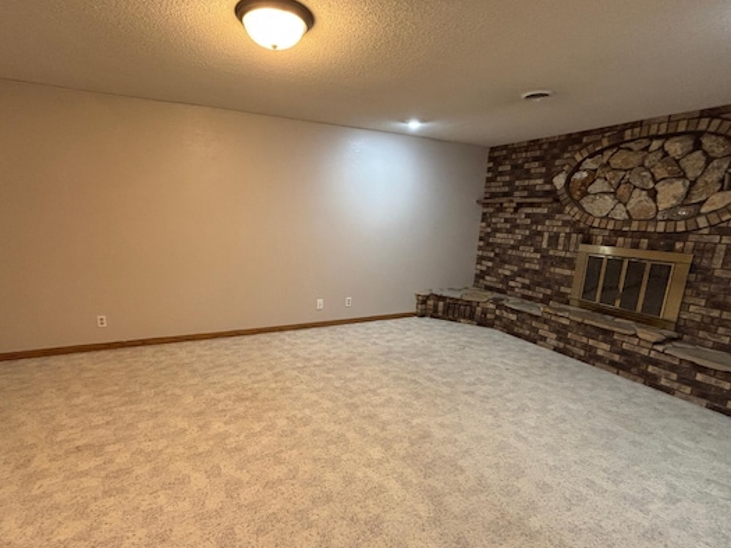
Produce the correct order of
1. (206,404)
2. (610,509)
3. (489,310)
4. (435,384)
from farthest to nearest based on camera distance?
(489,310) > (435,384) > (206,404) > (610,509)

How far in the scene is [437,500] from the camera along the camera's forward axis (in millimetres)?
1804

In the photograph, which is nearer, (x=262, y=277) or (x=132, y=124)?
(x=132, y=124)

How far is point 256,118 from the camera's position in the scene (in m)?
3.82

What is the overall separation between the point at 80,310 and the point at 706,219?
569 cm

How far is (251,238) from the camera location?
156 inches

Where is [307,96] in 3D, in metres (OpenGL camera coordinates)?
(-0.53, 1.53, -3.21)

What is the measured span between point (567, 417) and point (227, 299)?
3296mm

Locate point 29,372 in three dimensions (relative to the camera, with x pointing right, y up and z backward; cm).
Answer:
(-277, -81, -274)

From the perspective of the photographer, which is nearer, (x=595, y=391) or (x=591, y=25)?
(x=591, y=25)

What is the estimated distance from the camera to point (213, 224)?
147 inches

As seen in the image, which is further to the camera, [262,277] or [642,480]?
[262,277]

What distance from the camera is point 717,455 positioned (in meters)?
2.45

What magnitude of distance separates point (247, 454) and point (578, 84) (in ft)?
11.0

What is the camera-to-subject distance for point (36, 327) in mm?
3041

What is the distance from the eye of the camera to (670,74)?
2.66m

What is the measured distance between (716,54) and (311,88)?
2.55m

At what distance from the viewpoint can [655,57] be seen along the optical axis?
2.40 meters

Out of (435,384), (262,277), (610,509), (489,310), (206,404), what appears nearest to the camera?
(610,509)

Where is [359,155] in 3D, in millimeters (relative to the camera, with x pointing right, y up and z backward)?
(-101, 1427, -4486)

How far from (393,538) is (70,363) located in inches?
121

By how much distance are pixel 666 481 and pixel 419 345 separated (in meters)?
2.25

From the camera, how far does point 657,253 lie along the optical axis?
379 cm
